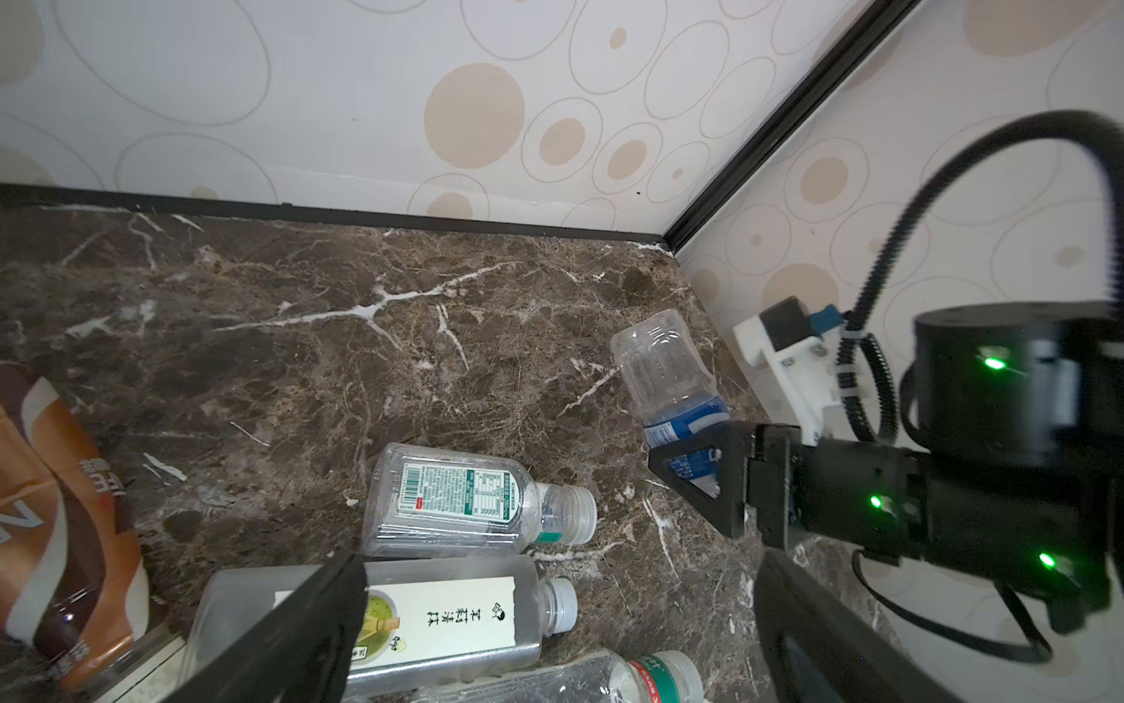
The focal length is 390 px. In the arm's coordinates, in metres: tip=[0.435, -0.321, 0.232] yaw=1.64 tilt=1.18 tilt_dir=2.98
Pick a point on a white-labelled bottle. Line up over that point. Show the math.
White-labelled bottle: at (438, 614)
Going straight down, the gripper lands at: (404, 629)
Offset right in the picture ~ 0.017 m
Offset up in the picture ~ 0.008 m
Picture right, in the arm's axes = (cos(yaw), sin(yaw)) = (cos(1.64), sin(1.64)) = (-0.069, 0.998)
Picture up, in the arm's axes = (-sin(yaw), cos(yaw)) = (-0.998, -0.069)
Move = offset right * picture right + offset up * picture up = 0.017 * (-0.069, 0.998) + 0.008 * (-0.998, -0.069) = (-0.009, 0.016) m
Target = tip + move = (0.435, -0.321) + (-0.009, 0.016) = (0.426, -0.305) m
Length of the move = sqrt((-0.009)**2 + 0.016**2) = 0.018 m
Already lined up (within 0.02 m)? 0.018 < 0.02, so yes
